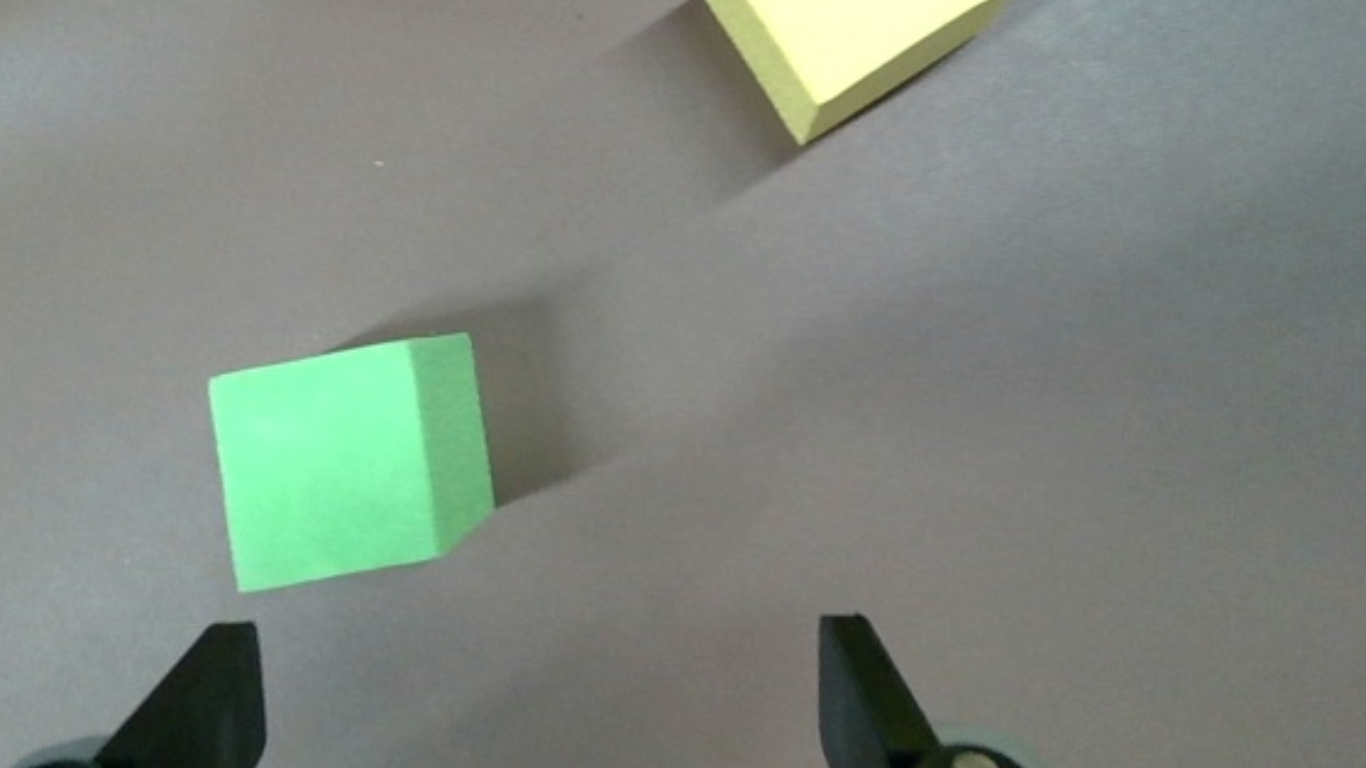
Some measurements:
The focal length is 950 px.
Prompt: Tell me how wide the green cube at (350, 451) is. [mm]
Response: 78

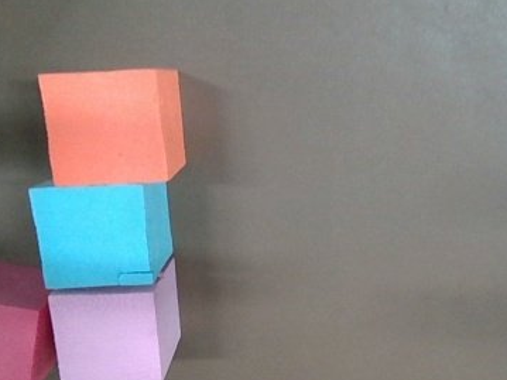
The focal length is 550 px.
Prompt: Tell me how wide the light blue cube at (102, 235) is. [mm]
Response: 75

